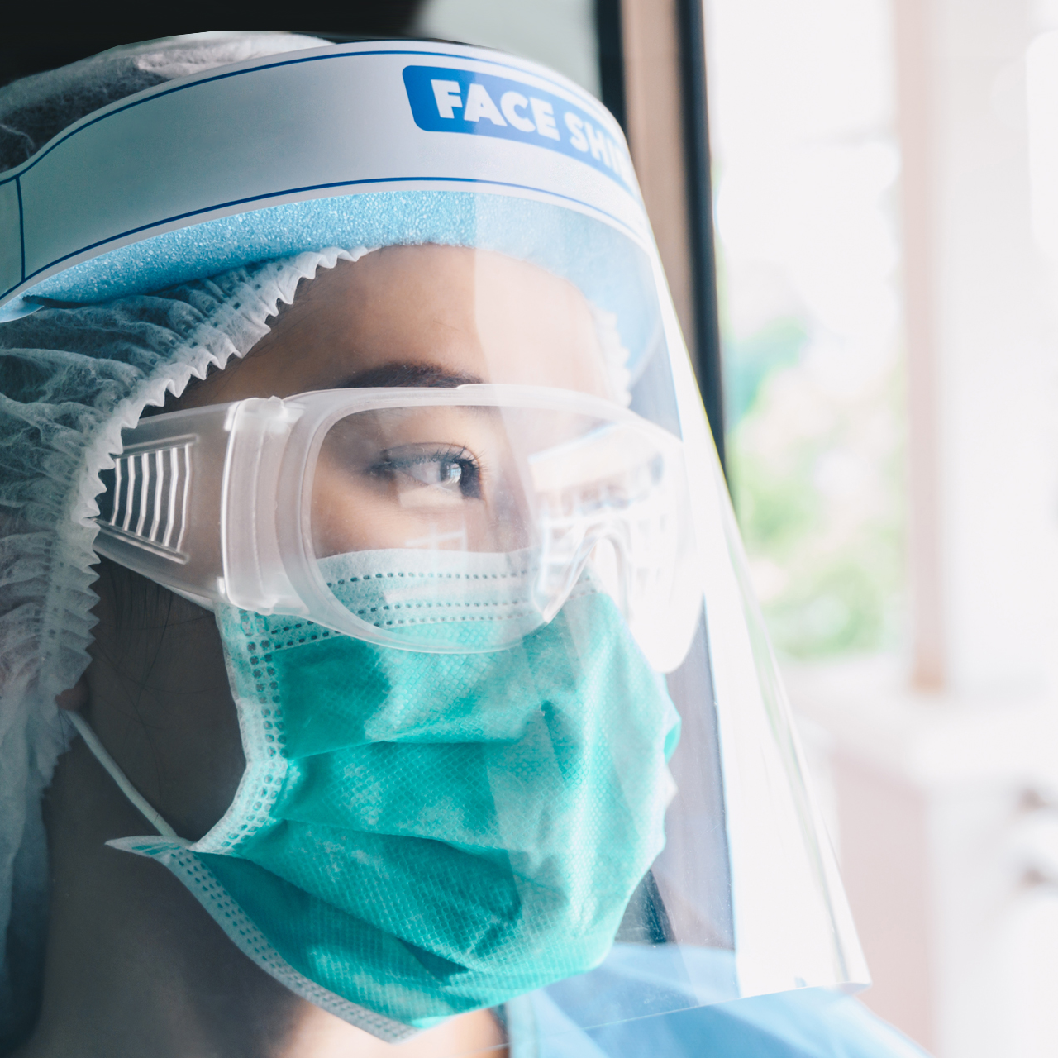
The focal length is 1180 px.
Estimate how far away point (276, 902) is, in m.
0.292
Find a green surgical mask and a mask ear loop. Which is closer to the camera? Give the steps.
Green surgical mask: at (435, 800), depth: about 27.4 cm
Mask ear loop: at (123, 779), depth: about 30.2 cm
Compare the depths: 27.4 < 30.2
Answer: green surgical mask
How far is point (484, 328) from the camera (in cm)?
28.5
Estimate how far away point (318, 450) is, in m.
0.275
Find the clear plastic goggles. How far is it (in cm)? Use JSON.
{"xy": [414, 512], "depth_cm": 27.3}
